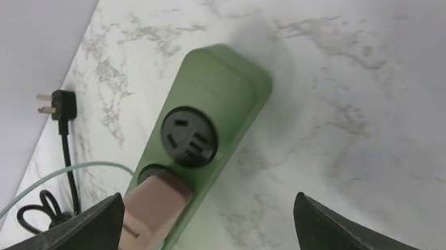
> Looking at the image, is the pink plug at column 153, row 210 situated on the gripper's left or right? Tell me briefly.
Left, judging by the image.
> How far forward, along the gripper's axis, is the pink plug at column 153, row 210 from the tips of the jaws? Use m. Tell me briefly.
0.009 m more.
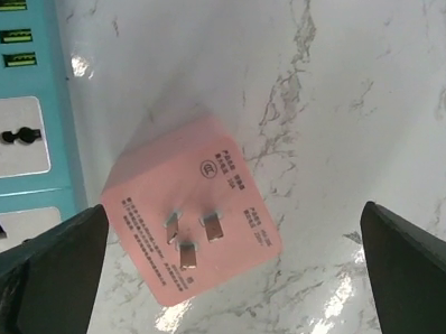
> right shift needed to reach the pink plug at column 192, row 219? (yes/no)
no
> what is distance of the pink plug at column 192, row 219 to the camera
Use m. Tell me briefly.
Maybe 0.180 m.
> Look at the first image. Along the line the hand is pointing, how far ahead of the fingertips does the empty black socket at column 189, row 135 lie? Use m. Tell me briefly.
0.043 m forward.
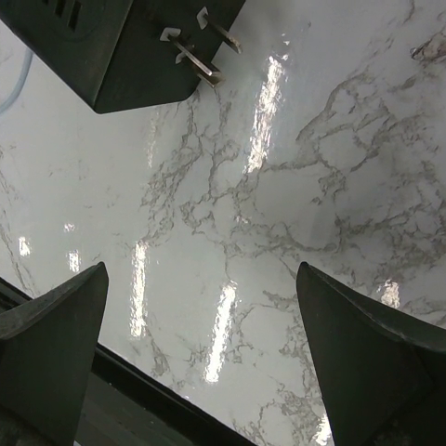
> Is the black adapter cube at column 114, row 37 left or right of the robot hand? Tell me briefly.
Left, no doubt.
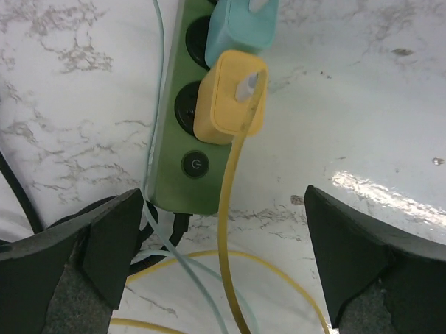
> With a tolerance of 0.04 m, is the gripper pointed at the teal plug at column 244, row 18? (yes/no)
no
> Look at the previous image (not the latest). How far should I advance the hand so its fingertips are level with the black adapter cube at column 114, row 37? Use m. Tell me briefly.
0.025 m.
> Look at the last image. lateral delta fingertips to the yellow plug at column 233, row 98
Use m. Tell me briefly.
0.005 m to the right to line up with the yellow plug at column 233, row 98.
